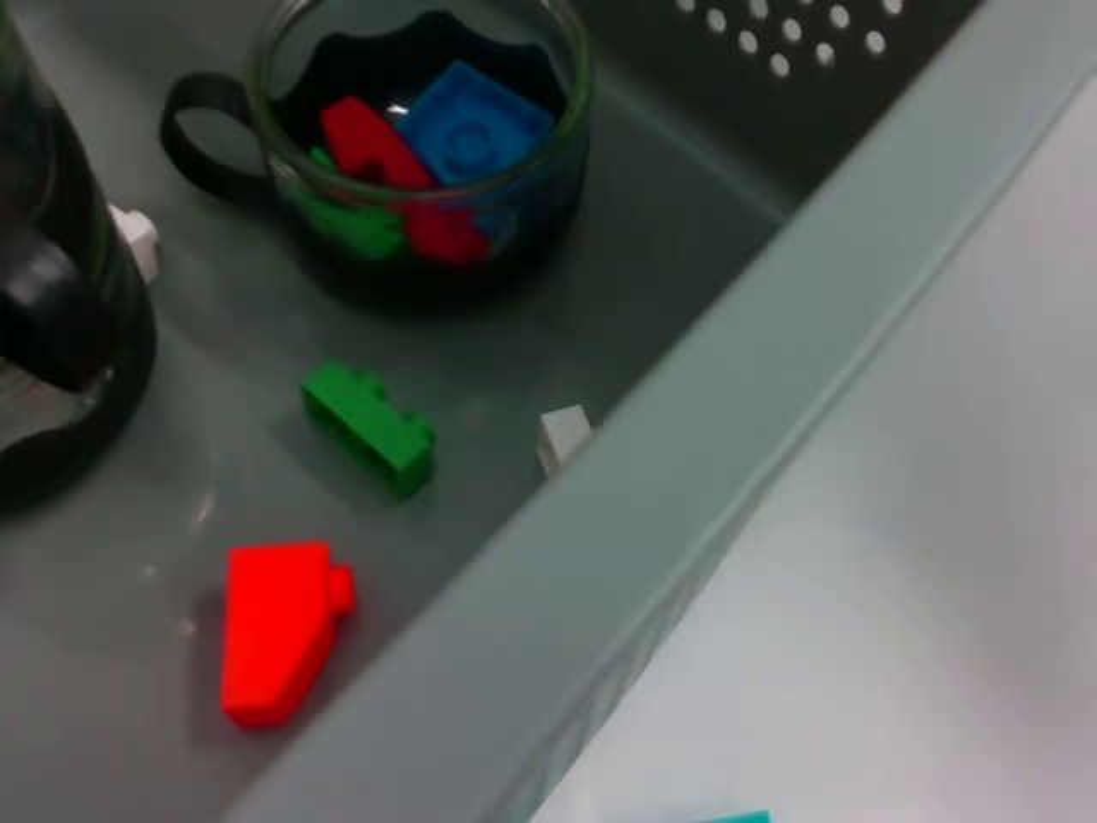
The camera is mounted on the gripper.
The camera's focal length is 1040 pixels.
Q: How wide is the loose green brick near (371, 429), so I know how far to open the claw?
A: 0.013 meters.
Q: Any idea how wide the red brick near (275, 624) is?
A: 0.021 meters.
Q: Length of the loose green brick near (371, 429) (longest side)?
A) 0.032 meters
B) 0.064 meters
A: A)
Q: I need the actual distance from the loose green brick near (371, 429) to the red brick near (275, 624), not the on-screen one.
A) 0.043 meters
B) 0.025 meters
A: A)
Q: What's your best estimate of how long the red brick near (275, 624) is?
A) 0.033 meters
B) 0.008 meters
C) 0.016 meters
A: A)
